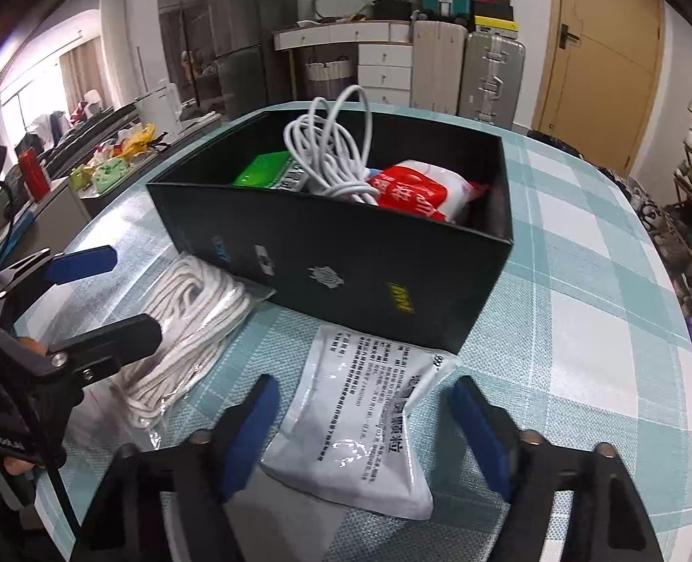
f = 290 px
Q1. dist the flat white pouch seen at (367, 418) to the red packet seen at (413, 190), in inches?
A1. approx. 4.4 inches

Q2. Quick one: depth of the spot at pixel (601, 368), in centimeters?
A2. approx. 11.3 centimeters

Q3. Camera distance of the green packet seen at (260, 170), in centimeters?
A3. approx. 17.4 centimeters

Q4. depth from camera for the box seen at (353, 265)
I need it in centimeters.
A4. approx. 10.9 centimeters

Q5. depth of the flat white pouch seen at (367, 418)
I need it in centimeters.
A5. approx. 11.2 centimeters

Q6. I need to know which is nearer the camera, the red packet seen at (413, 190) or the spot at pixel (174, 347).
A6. the spot at pixel (174, 347)

